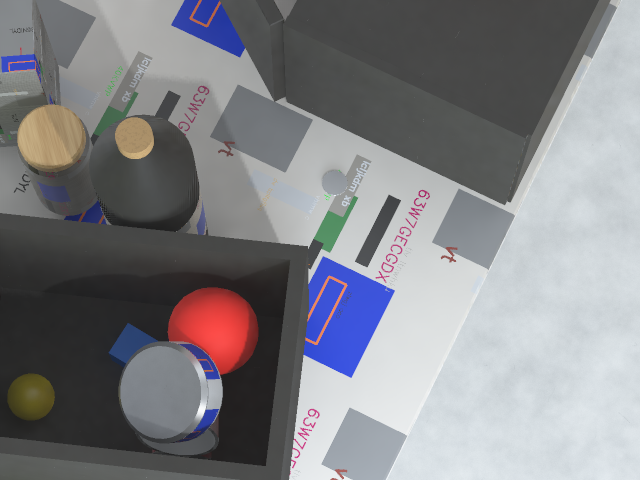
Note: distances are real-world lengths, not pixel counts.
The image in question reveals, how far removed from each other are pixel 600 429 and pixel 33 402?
89.2 centimetres

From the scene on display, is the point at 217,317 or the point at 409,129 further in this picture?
the point at 409,129

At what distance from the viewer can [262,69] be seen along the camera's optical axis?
77.54 inches

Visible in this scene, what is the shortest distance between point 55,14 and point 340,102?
307 mm

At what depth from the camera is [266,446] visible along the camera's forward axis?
75.12 inches

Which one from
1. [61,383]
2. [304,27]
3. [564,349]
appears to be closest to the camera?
[304,27]

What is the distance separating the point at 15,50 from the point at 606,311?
101.9cm

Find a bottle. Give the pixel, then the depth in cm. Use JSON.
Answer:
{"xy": [147, 176], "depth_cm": 169.6}

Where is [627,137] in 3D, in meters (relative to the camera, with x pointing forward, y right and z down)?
(2.632, 0.388, -0.129)

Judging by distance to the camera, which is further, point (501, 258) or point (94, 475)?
point (501, 258)

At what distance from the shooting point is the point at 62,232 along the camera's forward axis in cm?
173.6

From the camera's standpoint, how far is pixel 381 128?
6.352 feet

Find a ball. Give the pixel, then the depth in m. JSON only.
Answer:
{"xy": [31, 397], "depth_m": 1.877}

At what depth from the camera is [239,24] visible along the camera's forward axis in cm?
197.2

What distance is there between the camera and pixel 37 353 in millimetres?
1931

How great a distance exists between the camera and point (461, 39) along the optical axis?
180.0 cm

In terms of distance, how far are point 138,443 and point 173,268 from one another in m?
0.197

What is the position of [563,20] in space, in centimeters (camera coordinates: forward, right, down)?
(180.5, 21.1, -19.0)

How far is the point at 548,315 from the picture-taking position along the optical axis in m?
2.571
